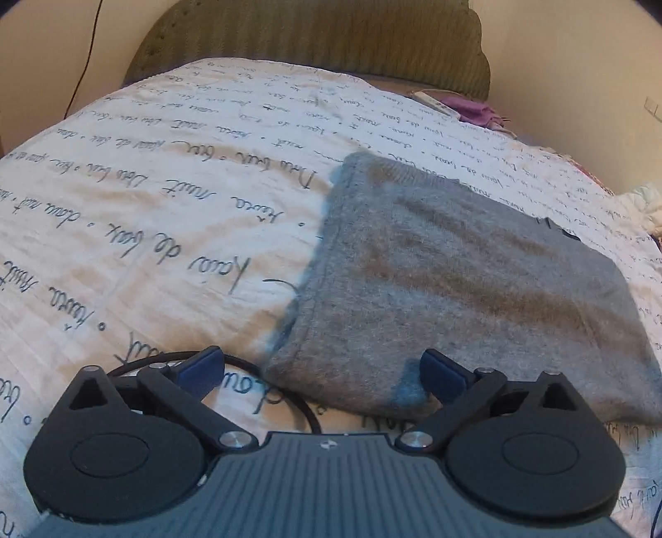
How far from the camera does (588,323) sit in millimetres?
189

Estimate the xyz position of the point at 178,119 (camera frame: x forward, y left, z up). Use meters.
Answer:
(0.315, 0.182, 0.197)

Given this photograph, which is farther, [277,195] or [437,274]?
[277,195]

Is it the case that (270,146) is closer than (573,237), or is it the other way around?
(270,146)

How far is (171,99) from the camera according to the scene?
0.37 metres

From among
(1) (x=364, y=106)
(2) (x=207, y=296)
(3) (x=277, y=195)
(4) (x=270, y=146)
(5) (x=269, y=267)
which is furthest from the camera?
(1) (x=364, y=106)

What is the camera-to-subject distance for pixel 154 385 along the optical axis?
0.244 ft

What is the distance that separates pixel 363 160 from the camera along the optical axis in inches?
11.77

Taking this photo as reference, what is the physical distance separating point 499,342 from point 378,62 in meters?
1.30

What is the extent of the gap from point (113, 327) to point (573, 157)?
2241 mm

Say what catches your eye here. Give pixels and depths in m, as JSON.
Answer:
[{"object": "grey knit garment", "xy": [455, 282], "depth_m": 0.197}, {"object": "white bedspread", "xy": [145, 215], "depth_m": 0.195}]

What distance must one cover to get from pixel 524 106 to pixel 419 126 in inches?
71.49

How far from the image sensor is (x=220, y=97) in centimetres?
40.7

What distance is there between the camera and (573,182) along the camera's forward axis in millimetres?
556

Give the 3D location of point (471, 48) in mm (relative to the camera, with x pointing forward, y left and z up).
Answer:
(1263, -840, 1327)

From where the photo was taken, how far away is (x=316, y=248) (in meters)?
0.21

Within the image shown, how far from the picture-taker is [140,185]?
21.6 centimetres

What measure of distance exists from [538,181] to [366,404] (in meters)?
0.59
